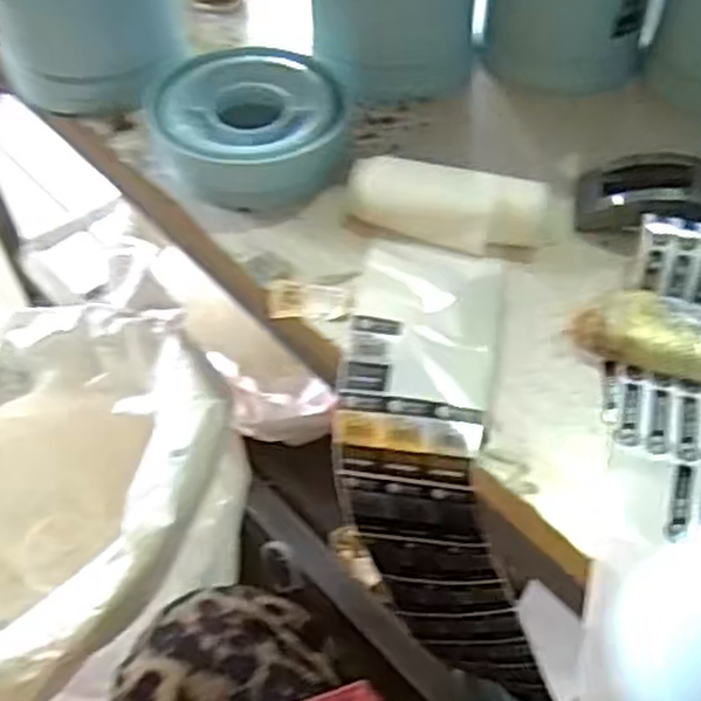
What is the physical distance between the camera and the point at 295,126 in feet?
2.223

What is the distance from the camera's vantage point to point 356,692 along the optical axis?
465mm

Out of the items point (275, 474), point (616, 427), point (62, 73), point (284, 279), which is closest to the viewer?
point (616, 427)

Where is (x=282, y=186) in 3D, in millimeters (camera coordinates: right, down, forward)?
(-52, -128, 669)

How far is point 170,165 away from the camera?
2.278 ft

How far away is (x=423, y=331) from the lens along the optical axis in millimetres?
581

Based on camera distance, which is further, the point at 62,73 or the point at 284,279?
the point at 62,73

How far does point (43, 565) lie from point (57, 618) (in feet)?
0.425

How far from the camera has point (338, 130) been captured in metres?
0.683

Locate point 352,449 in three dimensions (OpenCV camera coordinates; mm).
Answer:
(2, 67, 566)

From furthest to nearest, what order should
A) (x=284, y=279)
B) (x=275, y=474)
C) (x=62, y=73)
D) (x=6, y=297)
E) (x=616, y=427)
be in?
(x=6, y=297), (x=275, y=474), (x=62, y=73), (x=284, y=279), (x=616, y=427)

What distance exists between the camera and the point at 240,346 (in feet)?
3.634

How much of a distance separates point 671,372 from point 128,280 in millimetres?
674

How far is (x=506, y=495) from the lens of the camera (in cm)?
51.4

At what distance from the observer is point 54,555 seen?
0.689m

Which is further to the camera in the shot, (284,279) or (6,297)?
(6,297)

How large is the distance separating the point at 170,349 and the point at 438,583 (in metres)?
0.284

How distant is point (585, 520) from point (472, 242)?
231 mm

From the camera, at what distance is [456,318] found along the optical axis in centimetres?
59.1

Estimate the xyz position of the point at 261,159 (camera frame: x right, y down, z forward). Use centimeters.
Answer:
(-6.8, -14.6, 65.9)

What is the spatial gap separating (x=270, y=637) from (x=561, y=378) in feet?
0.828

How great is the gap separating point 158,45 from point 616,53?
0.392 metres

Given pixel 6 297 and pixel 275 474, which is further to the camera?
pixel 6 297
